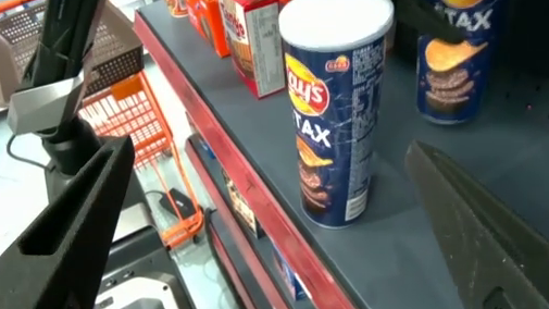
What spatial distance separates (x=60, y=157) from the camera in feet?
1.791

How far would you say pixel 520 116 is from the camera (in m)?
0.417

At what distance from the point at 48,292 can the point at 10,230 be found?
192.4 cm

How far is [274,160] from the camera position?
0.416 metres

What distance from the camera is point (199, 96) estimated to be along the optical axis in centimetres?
52.9

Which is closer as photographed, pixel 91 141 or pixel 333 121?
pixel 333 121

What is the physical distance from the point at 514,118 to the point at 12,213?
197.1cm

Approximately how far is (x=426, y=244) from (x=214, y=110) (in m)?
0.314

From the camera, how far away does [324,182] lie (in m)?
0.300

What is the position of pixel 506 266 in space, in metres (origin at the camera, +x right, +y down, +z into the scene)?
(0.049, 0.024, 0.078)

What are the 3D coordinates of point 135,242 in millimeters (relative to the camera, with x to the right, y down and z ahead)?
(-200, 126, 494)

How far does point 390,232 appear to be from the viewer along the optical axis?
0.341m

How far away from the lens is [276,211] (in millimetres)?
371

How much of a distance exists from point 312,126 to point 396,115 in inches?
8.61

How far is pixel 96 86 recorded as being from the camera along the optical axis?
2.601 feet

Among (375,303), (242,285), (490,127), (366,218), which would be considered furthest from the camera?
(242,285)

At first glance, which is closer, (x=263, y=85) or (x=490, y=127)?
(x=490, y=127)

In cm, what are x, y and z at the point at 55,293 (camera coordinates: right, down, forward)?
(-4.5, 2.8, 6.9)

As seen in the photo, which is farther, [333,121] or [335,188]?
[335,188]

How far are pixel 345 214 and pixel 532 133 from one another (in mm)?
235

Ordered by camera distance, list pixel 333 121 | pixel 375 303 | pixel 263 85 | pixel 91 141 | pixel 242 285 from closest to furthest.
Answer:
pixel 333 121
pixel 375 303
pixel 263 85
pixel 91 141
pixel 242 285

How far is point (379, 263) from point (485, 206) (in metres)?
0.249

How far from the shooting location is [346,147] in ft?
0.858
